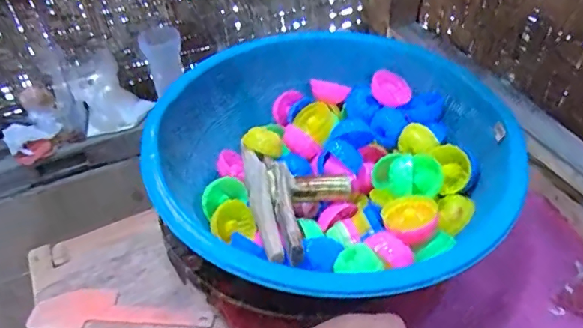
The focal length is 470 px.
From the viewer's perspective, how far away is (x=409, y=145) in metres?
0.614

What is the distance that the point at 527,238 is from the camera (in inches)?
24.89

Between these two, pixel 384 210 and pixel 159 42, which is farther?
pixel 159 42

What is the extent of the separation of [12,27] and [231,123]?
445 millimetres

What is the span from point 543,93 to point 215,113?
0.602 metres

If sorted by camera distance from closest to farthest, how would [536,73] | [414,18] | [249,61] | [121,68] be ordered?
[249,61] < [536,73] < [121,68] < [414,18]

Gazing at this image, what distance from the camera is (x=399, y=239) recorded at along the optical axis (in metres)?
0.503

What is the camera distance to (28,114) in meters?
0.902

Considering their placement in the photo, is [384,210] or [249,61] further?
[249,61]

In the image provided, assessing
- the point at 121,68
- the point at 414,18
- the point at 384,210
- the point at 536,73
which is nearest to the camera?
the point at 384,210

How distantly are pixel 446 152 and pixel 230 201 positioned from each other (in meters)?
0.272

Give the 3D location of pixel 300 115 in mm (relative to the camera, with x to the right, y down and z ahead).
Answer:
(13, -71, 691)

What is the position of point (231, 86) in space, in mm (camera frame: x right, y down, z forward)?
(-86, -111, 678)

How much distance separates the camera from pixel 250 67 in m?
0.682

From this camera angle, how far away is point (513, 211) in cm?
46.8

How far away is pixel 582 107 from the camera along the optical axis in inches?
31.72

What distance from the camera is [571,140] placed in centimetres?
81.4

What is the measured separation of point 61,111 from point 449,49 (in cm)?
80.5

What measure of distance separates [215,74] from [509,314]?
48.3cm

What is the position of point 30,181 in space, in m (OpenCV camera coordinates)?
(-0.494, 0.033, 0.893)

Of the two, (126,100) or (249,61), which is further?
(126,100)

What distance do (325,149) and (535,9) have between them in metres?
0.465

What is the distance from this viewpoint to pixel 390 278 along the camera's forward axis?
420mm
